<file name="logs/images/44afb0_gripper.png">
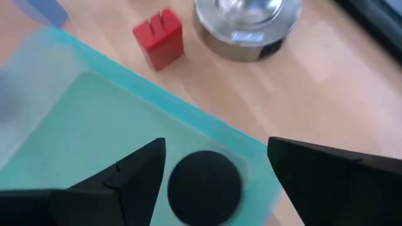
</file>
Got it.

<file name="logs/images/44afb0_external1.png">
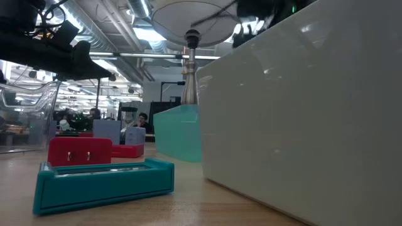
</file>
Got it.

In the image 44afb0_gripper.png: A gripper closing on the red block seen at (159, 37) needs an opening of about 4.6 cm.
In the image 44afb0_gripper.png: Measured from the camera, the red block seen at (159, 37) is 20.4 cm away.
